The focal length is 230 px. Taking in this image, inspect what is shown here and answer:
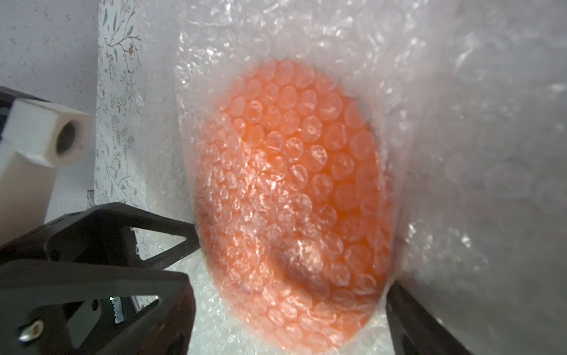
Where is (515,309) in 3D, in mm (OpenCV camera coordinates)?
(74, 39, 73)

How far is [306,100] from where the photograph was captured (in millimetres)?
100

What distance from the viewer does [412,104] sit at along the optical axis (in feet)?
0.282

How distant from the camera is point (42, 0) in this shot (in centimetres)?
41.2

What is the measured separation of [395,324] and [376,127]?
0.071 m

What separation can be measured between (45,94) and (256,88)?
57.9 cm

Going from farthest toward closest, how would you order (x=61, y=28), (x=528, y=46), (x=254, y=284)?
(x=61, y=28)
(x=254, y=284)
(x=528, y=46)

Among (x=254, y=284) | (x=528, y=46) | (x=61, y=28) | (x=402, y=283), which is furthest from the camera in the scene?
(x=61, y=28)

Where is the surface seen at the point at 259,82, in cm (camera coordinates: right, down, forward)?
(-1.1, -4.4, 11.3)

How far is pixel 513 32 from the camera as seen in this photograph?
6.6cm

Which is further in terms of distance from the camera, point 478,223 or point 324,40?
point 324,40

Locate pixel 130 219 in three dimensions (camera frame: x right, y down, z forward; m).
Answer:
(-0.110, 0.028, 0.172)

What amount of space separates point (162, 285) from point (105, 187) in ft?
1.366

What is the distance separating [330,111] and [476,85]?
50 millimetres

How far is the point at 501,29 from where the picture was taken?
0.068m

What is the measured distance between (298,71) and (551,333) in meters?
0.120

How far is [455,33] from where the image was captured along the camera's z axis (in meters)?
0.075

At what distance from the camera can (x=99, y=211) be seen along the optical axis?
167mm

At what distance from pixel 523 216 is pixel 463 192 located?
0.016 meters

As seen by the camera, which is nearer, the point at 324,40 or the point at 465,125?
the point at 465,125

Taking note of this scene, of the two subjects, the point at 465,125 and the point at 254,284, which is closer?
the point at 465,125

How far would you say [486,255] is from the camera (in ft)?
0.251

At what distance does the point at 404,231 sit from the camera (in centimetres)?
9.4
